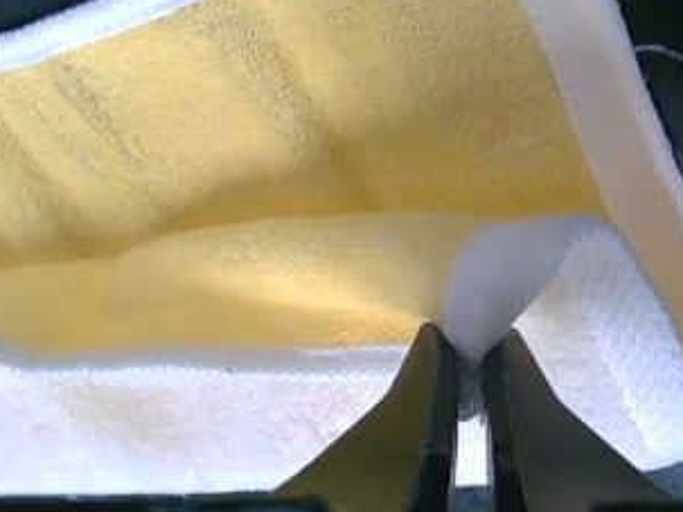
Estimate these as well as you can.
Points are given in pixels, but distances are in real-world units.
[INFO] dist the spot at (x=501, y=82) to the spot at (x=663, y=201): 3.9 centimetres.
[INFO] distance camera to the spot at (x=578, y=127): 15.9 centimetres.
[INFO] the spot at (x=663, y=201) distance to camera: 16.1 centimetres.
